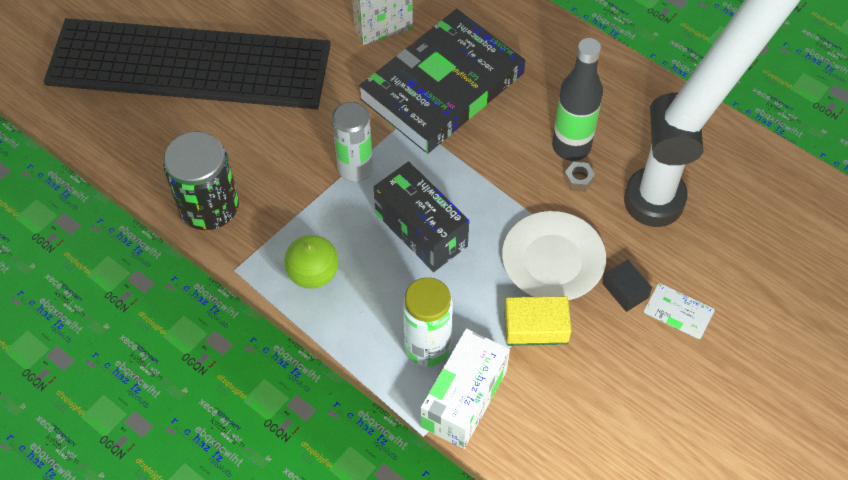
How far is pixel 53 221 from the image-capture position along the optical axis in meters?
2.630

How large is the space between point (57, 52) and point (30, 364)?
83.2 cm

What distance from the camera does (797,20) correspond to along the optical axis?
114.74 inches

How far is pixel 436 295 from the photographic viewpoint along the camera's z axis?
1.506 m

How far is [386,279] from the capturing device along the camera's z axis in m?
1.688

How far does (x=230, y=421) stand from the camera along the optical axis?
2.391 meters

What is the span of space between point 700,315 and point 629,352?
118 mm

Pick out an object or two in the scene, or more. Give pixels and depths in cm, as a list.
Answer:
- can (352, 141): 167.8 cm
- jar (427, 321): 150.0 cm

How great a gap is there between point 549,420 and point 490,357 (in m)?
0.124

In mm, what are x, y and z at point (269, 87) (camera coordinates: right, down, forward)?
(-240, -237, 1842)

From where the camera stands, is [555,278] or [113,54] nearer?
[555,278]

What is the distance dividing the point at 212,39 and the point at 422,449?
935mm

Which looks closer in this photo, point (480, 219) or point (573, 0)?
point (480, 219)

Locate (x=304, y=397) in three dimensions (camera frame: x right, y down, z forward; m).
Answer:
(-0.243, 0.321, 2.417)

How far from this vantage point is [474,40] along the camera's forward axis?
186.4 cm

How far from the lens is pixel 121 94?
185.7 cm

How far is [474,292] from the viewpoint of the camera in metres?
1.677

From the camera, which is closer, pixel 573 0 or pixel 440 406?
pixel 440 406
